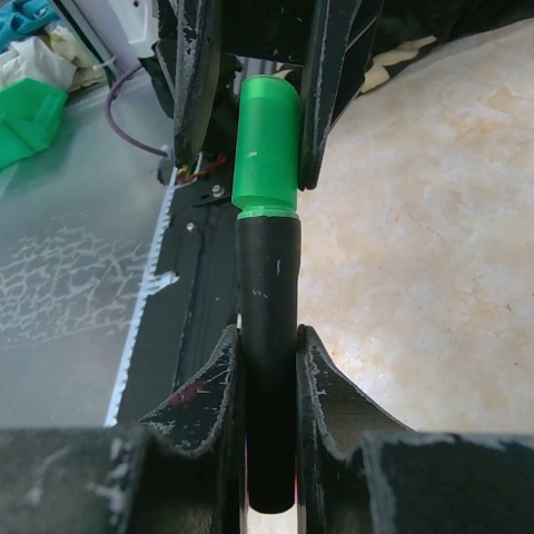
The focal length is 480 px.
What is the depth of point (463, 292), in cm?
35.2
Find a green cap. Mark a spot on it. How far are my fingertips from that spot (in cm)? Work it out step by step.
Where the fingertips would meet: at (276, 337), depth ≈ 14.9 cm
Green cap: at (267, 127), depth ≈ 11.5 cm
Ahead = object depth - fingertip depth = 11.5 - 14.9 = -3.4 cm
Right of the fingertips ≈ -0.1 cm
Down from the fingertips ≈ -5.5 cm
Straight-line distance = sqrt(ahead^2 + right^2 + down^2) = sqrt((-3.4)^2 + (-0.1)^2 + (-5.5)^2) = 6.5 cm
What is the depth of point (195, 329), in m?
0.429
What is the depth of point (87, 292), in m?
0.523
